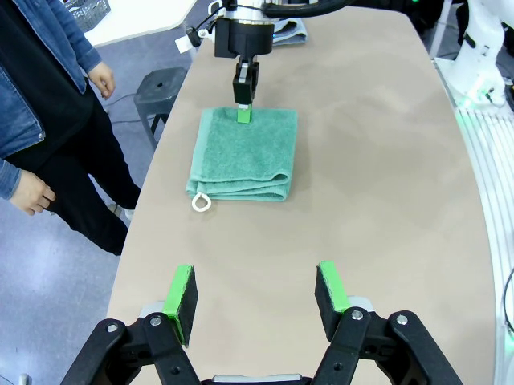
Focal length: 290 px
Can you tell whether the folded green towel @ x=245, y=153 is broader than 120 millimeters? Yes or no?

yes

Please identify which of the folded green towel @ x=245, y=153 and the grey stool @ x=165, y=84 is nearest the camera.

The folded green towel is closer to the camera.

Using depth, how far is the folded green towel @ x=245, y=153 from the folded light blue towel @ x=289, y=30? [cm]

38.1 centimeters

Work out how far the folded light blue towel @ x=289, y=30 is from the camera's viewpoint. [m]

Maybe 0.629 meters.

